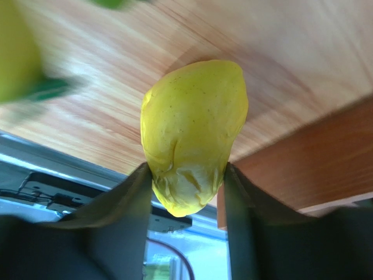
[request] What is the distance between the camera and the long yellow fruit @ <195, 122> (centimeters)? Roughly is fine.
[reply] About 11 centimeters
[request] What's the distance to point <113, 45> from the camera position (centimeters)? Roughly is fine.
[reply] About 11 centimeters
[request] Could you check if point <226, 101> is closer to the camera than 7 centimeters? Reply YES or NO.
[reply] NO
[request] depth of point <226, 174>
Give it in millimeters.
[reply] About 127 millimeters
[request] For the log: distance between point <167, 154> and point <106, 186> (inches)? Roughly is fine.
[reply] About 6 inches
